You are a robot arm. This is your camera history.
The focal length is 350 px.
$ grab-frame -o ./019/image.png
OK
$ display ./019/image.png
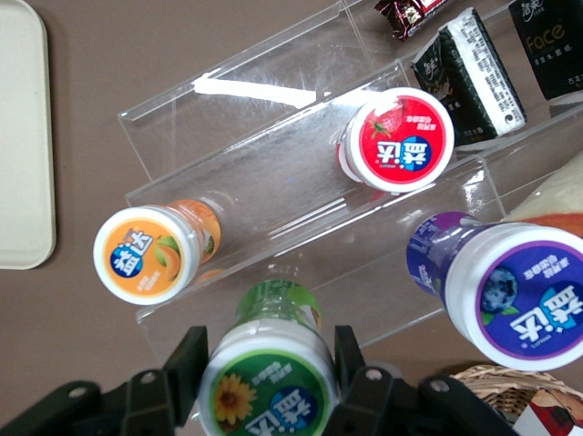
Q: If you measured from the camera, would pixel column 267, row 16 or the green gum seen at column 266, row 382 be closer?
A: green gum seen at column 266, row 382
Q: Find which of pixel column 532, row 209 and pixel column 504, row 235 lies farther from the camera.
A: pixel column 532, row 209
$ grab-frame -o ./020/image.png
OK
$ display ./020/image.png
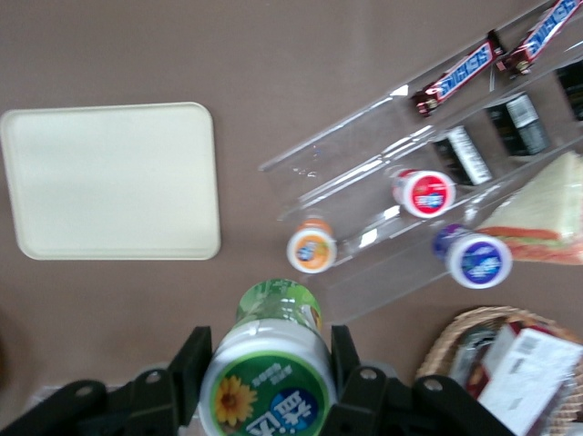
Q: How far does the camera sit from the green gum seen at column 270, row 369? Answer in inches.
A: 4.9
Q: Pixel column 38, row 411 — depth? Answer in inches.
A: 3.6
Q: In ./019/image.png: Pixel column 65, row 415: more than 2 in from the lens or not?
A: yes
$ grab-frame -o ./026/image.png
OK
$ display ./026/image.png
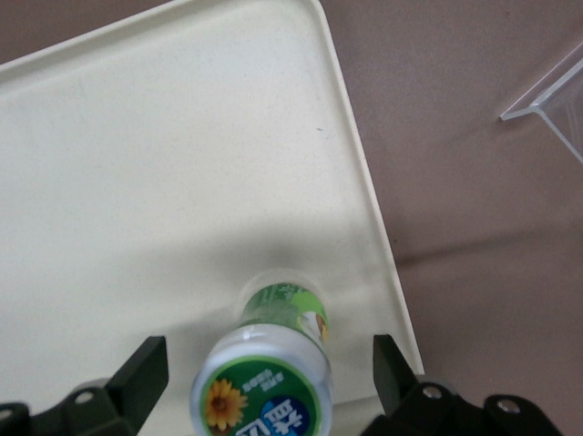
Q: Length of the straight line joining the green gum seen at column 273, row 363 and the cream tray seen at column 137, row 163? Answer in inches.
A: 5.8
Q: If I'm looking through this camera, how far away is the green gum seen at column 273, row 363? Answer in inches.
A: 5.0
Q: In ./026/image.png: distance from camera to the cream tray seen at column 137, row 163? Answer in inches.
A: 8.3
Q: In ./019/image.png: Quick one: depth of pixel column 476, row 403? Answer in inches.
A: 3.6
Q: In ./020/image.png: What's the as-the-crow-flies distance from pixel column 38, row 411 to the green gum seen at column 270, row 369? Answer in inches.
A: 2.7
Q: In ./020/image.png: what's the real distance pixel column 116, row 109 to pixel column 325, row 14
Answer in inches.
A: 14.8
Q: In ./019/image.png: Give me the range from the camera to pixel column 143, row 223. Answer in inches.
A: 7.4
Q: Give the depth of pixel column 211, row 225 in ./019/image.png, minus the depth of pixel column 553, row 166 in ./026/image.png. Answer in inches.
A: 2.5
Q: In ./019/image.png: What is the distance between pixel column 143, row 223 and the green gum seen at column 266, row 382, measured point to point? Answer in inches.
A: 4.4
